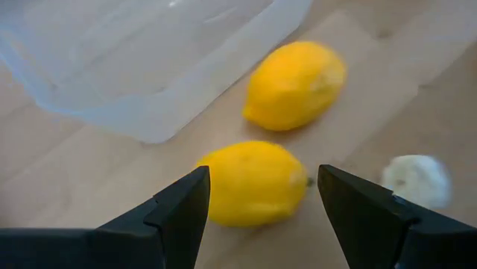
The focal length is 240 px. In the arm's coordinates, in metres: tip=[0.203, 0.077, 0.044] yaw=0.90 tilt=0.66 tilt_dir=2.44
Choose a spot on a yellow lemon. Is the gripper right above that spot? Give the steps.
Yellow lemon: at (299, 77)
Going straight down, the gripper lands at: (259, 183)
Error right in the image ≈ 0.025 m
Error up in the image ≈ 0.060 m
Image right, in the arm's axes = (cos(yaw), sin(yaw)) = (cos(0.90), sin(0.90)) = (0.622, 0.783)
Image up, in the arm's axes = (-sin(yaw), cos(yaw)) = (-0.783, 0.622)
Move = error right × image right + error up × image up = 0.025 × (0.622, 0.783) + 0.060 × (-0.783, 0.622) = (-0.031, 0.057) m
Goal = tip + move = (0.203, 0.077) + (-0.031, 0.057) = (0.172, 0.134) m
Length of the move = √((-0.031)² + 0.057²) = 0.065 m
Lined up (within 0.02 m)? 0.065 ≥ 0.02, so no
